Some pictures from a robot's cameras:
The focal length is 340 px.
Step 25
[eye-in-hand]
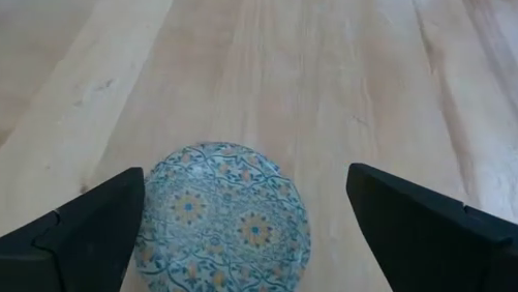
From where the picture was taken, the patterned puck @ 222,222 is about 11.1 centimeters away.
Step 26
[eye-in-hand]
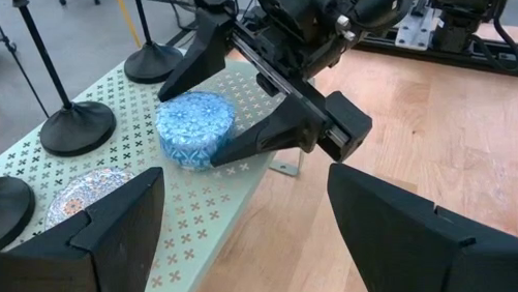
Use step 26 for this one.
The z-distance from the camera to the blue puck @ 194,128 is 24.5 centimeters.
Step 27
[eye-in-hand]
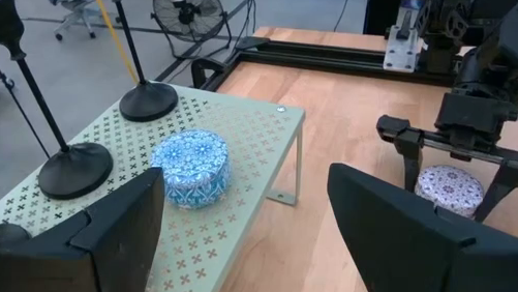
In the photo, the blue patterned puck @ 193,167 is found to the left of the gripper.
